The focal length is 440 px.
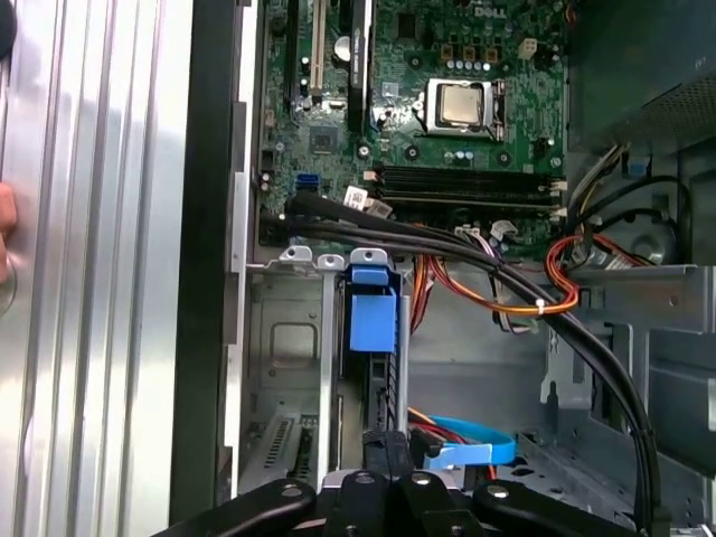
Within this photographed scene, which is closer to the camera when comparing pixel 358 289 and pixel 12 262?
pixel 358 289

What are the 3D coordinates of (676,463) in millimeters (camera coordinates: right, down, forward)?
(168, 100, 231)

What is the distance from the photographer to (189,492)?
0.18 metres

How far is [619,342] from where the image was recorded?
0.29 metres

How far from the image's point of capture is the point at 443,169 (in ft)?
1.14

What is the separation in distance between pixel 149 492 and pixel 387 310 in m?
0.28

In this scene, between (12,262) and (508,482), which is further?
(12,262)

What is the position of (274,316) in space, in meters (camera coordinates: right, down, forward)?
(-0.068, 0.034, 0.358)

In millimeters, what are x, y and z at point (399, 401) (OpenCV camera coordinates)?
(20, 61, 213)

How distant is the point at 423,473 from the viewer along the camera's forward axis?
117mm

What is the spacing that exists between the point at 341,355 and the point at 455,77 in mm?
260

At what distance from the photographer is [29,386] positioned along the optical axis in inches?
13.81

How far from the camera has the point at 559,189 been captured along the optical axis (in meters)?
0.34

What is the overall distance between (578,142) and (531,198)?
63 mm

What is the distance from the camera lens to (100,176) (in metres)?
0.36

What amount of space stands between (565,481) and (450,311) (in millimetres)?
145

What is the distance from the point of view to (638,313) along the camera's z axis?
26.5cm

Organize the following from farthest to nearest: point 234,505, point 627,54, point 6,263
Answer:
point 6,263, point 627,54, point 234,505

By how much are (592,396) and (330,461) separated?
0.21 metres

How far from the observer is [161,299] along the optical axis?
1.174 ft

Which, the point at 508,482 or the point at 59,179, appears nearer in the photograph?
the point at 508,482

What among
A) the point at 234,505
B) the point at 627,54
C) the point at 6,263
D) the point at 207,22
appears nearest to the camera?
the point at 234,505

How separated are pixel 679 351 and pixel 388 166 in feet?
0.73
